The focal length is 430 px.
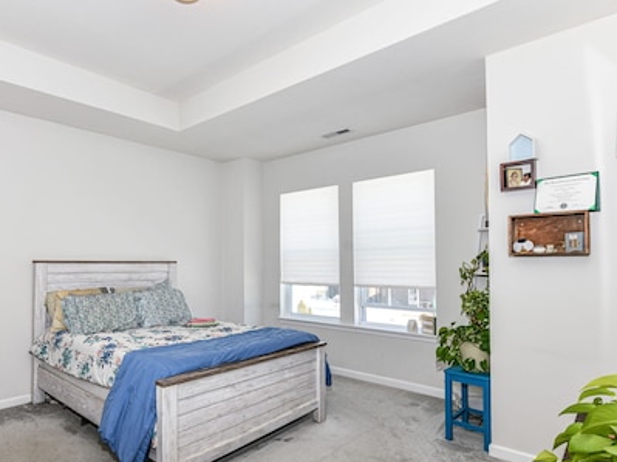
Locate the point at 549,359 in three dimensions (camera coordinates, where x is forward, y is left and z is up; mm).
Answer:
(2748, -1376, -767)

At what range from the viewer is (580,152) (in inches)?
109

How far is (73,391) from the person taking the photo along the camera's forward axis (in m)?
2.84

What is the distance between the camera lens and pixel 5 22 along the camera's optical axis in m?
2.57

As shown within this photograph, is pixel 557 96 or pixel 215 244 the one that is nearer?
pixel 557 96

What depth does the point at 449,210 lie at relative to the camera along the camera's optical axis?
415 centimetres

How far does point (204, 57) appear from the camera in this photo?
10.6 ft

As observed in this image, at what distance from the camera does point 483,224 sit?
3.75 m

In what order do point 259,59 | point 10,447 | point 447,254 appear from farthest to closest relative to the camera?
point 447,254, point 259,59, point 10,447

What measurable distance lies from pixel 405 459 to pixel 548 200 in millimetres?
1781

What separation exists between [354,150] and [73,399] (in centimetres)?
356

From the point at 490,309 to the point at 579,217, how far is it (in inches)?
28.0

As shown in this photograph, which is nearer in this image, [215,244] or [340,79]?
[340,79]

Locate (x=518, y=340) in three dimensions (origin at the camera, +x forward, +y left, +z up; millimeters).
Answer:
(2848, -1251, -687)

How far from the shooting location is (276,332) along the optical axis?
10.9ft

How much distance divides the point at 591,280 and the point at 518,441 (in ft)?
3.47

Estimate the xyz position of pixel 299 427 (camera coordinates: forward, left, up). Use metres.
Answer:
(3.16, 0.08, -1.48)

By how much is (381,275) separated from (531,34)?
7.71 ft

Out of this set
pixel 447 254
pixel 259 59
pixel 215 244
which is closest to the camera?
pixel 259 59

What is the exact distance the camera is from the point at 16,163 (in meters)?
3.36

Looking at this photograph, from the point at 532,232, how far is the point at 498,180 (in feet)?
1.25

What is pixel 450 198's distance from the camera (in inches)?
163

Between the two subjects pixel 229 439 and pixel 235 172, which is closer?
pixel 229 439
